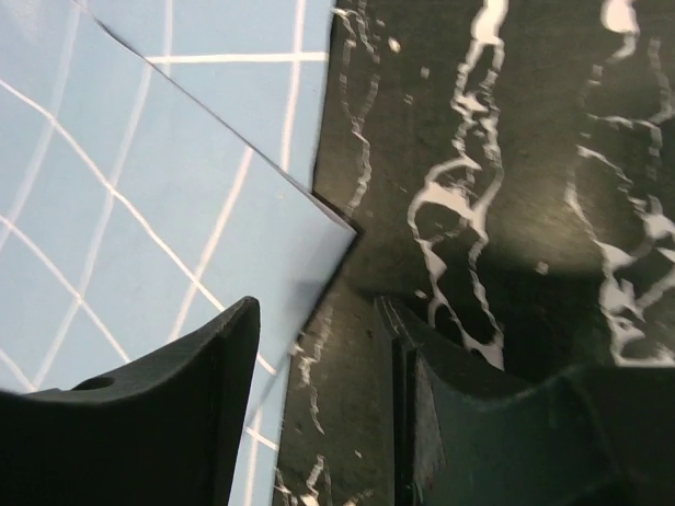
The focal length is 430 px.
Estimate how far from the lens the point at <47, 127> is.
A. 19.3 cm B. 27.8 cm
B. 27.8 cm

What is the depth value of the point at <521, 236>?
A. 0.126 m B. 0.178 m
A. 0.126 m

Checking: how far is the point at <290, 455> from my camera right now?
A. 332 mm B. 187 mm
B. 187 mm

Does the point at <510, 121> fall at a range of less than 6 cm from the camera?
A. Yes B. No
B. No

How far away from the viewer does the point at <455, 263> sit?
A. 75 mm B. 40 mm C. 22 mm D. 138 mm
D. 138 mm

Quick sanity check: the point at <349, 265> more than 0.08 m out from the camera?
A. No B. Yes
B. Yes

